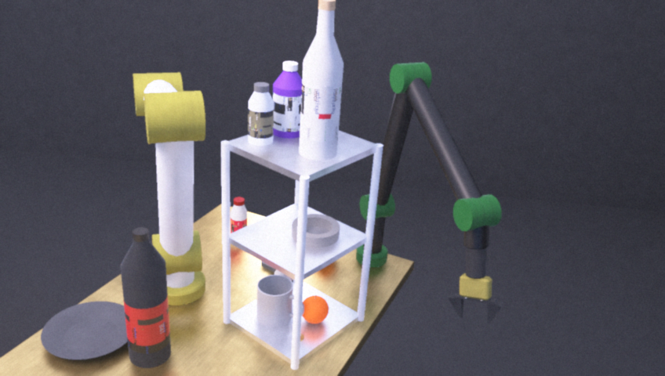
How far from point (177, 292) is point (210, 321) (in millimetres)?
112

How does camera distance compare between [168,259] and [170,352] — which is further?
[168,259]

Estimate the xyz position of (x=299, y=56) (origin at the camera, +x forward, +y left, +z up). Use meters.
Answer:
(3.997, 0.207, 0.841)

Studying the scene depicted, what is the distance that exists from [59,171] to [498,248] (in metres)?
2.89

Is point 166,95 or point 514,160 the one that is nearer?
point 166,95

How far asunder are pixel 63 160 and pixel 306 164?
3.65 metres

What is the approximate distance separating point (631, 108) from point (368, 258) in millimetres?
3184

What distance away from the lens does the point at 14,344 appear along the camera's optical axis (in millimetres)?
2699

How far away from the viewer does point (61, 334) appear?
4.588 feet

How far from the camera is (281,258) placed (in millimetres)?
1315

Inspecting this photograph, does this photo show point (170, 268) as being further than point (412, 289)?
No

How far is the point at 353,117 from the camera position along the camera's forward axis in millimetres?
4148

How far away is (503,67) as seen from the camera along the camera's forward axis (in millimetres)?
3924

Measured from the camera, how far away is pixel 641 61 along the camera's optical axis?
12.592 ft

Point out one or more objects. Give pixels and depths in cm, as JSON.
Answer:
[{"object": "bottle", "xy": [146, 302], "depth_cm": 125.7}]

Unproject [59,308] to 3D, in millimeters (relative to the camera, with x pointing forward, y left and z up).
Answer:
(2934, 1278, -563)

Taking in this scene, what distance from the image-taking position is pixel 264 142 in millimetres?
1278

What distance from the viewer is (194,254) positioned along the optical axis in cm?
149.6
